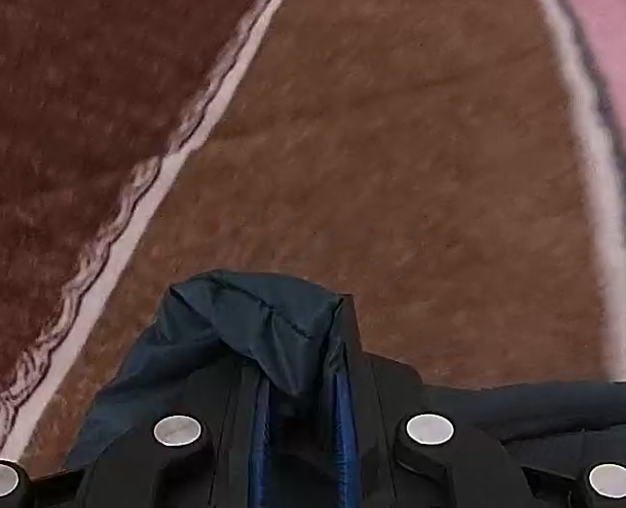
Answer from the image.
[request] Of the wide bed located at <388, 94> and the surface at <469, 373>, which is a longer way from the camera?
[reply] the wide bed located at <388, 94>
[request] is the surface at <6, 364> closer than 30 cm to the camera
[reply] yes
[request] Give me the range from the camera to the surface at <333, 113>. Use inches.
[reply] roughly 14.4 in
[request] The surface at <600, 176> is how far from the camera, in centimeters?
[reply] roughly 44.1 cm
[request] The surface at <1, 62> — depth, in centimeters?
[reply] roughly 28.4 cm
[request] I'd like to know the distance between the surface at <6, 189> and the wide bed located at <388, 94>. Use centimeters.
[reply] roughly 26.0 cm
